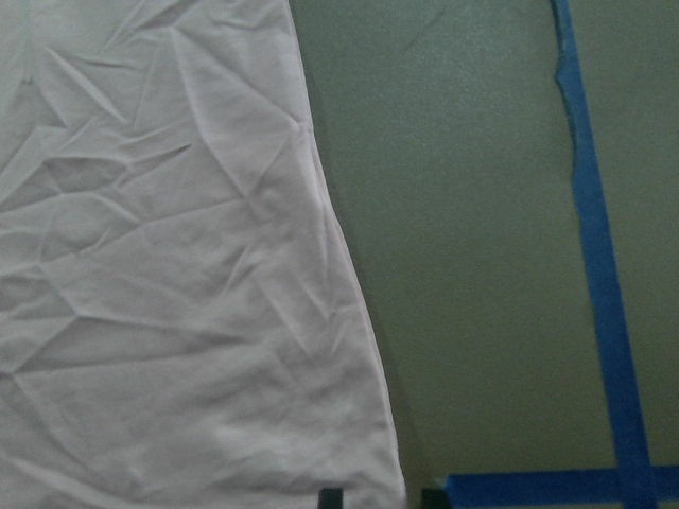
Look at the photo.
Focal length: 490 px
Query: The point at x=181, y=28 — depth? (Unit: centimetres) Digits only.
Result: 20.8
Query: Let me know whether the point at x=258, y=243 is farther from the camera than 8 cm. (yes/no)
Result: yes
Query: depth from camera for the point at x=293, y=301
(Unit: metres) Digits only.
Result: 0.177
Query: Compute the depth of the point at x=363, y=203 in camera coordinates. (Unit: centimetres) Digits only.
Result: 18.3
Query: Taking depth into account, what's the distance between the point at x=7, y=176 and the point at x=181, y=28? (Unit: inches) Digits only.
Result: 3.8
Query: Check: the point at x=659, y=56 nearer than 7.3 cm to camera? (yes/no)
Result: no
